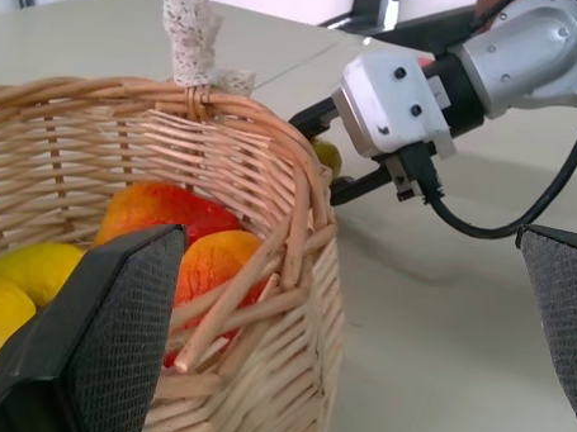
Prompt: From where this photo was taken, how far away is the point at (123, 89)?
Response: about 247 mm

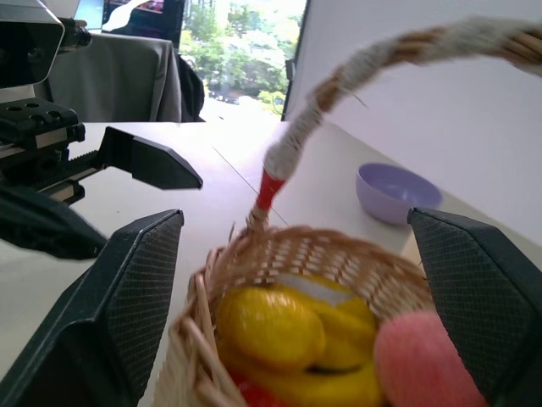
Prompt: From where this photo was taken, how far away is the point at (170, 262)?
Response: about 92 mm

